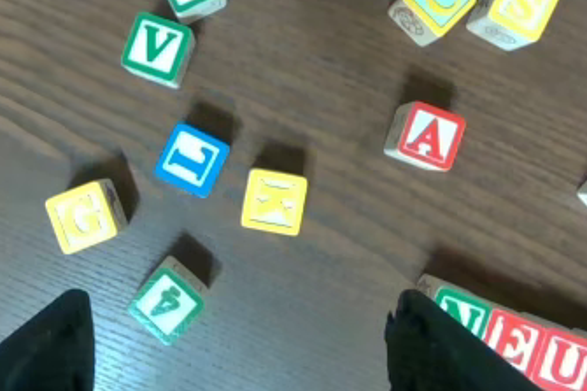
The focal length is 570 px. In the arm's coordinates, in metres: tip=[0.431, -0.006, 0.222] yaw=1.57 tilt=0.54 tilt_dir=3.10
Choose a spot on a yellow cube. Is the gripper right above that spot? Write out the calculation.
Yellow cube: at (270, 211)
Where the gripper would land: (224, 214)
Error right in the picture ~ 0.023 m
Error up in the picture ~ 0.005 m
Picture right, in the arm's axes = (cos(yaw), sin(yaw)) = (cos(1.57), sin(1.57)) = (0.001, 1.000)
Picture up, in the arm's axes = (-sin(yaw), cos(yaw)) = (-1.000, 0.001)
Move = error right * picture right + error up * picture up = 0.023 * (0.001, 1.000) + 0.005 * (-1.000, 0.001) = (-0.005, 0.023) m
Goal = tip + move = (0.431, -0.006) + (-0.005, 0.023) = (0.426, 0.017) m
Distance to move = sqrt((-0.005)**2 + 0.023**2) = 0.024 m
Lined up (within 0.02 m)? 0.024 >= 0.02, so no
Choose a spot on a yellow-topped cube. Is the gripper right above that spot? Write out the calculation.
Yellow-topped cube: at (516, 7)
Where the gripper would land: (224, 214)
Error right in the picture ~ 0.152 m
Error up in the picture ~ 0.112 m
Picture right, in the arm's axes = (cos(yaw), sin(yaw)) = (cos(1.57), sin(1.57)) = (0.001, 1.000)
Picture up, in the arm's axes = (-sin(yaw), cos(yaw)) = (-1.000, 0.001)
Move = error right * picture right + error up * picture up = 0.152 * (0.001, 1.000) + 0.112 * (-1.000, 0.001) = (-0.112, 0.152) m
Goal = tip + move = (0.431, -0.006) + (-0.112, 0.152) = (0.319, 0.146) m
Distance to move = sqrt((-0.112)**2 + 0.152**2) = 0.189 m
Lined up (within 0.02 m)? 0.189 >= 0.02, so no
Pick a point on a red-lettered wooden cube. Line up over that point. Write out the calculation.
Red-lettered wooden cube: at (426, 130)
Where the gripper would land: (224, 214)
Error right in the picture ~ 0.104 m
Error up in the picture ~ 0.047 m
Picture right, in the arm's axes = (cos(yaw), sin(yaw)) = (cos(1.57), sin(1.57)) = (0.001, 1.000)
Picture up, in the arm's axes = (-sin(yaw), cos(yaw)) = (-1.000, 0.001)
Move = error right * picture right + error up * picture up = 0.104 * (0.001, 1.000) + 0.047 * (-1.000, 0.001) = (-0.047, 0.104) m
Goal = tip + move = (0.431, -0.006) + (-0.047, 0.104) = (0.384, 0.098) m
Distance to move = sqrt((-0.047)**2 + 0.104**2) = 0.114 m
Lined up before the move (within 0.02 m)? 0.114 >= 0.02, so no
